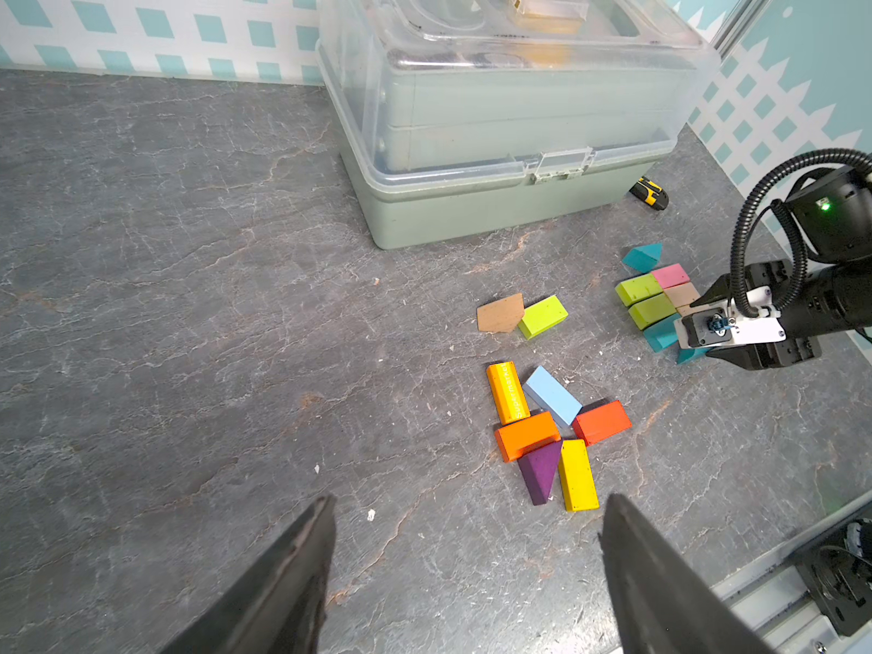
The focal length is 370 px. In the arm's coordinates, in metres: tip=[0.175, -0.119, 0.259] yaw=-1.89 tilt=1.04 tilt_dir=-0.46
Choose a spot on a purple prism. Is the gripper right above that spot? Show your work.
Purple prism: at (537, 464)
Spot straight below the gripper: (400, 548)
Error right in the image ≈ 0.117 m
Error up in the image ≈ 0.062 m
Image right, in the arm's axes = (cos(yaw), sin(yaw)) = (cos(-1.89), sin(-1.89)) = (-0.314, -0.949)
Image up, in the arm's axes = (-sin(yaw), cos(yaw)) = (0.949, -0.314)
Move = error right * image right + error up * image up = 0.117 * (-0.314, -0.949) + 0.062 * (0.949, -0.314) = (0.022, -0.131) m
Goal = tip + move = (0.175, -0.119) + (0.022, -0.131) = (0.197, -0.250) m
Distance to move = sqrt(0.022^2 + (-0.131)^2) = 0.133 m
Lined up (within 0.02 m)? 0.133 >= 0.02, so no
